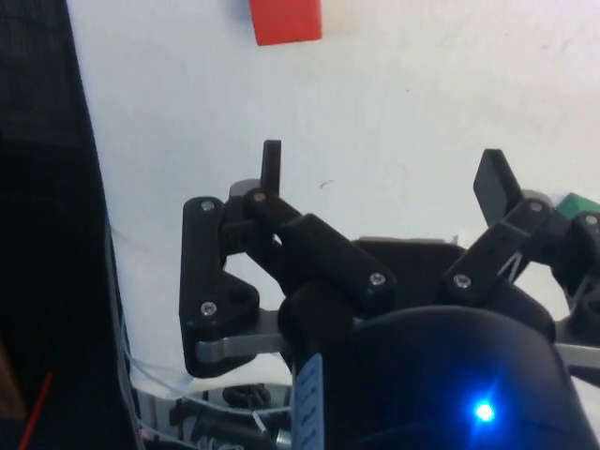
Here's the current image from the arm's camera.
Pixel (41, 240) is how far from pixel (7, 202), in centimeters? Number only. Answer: 14.9
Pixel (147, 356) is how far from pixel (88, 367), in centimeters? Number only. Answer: 38.7
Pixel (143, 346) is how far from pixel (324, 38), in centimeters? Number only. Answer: 49.2
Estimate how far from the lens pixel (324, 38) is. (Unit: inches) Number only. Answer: 18.5
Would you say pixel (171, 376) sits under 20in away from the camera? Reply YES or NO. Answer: NO.
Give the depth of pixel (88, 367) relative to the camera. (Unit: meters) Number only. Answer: 1.109
